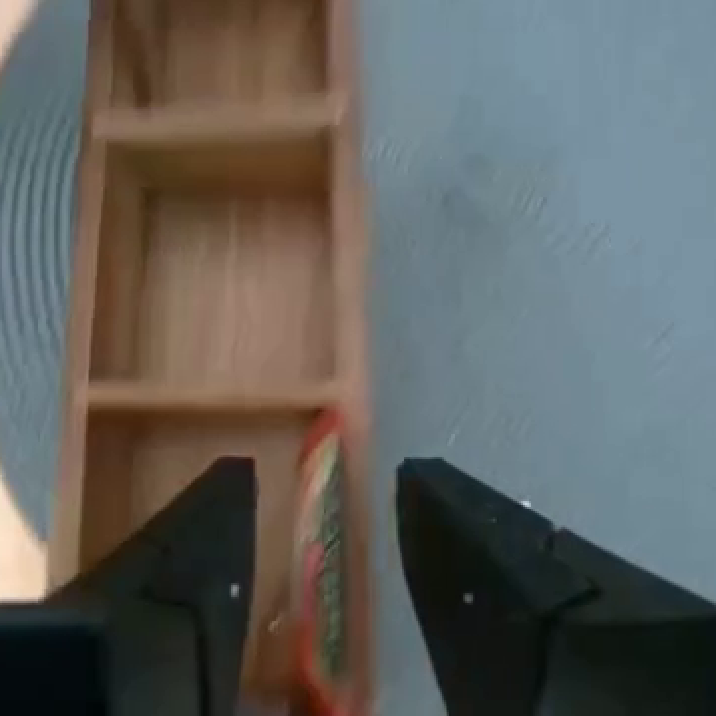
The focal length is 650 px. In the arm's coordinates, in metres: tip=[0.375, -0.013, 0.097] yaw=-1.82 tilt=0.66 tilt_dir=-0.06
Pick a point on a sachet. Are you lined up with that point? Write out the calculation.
Sachet: at (319, 536)
Going straight down, the gripper lands at: (337, 495)
Gap right in the picture ≈ -0.004 m
Gap up in the picture ≈ -0.009 m
Picture right, in the arm's axes = (cos(yaw), sin(yaw)) = (cos(-1.82), sin(-1.82)) = (-0.247, -0.969)
Picture up, in the arm's axes = (-sin(yaw), cos(yaw)) = (0.969, -0.247)
Move = gap right × picture right + gap up × picture up = -0.004 × (-0.247, -0.969) + (-0.009) × (0.969, -0.247) = (-0.008, 0.006) m
New position = tip + move = (0.375, -0.013) + (-0.008, 0.006) = (0.367, -0.007) m
Distance to move = √((-0.008)² + 0.006²) = 0.010 m
Lined up (within 0.02 m)? 0.010 < 0.02, so yes
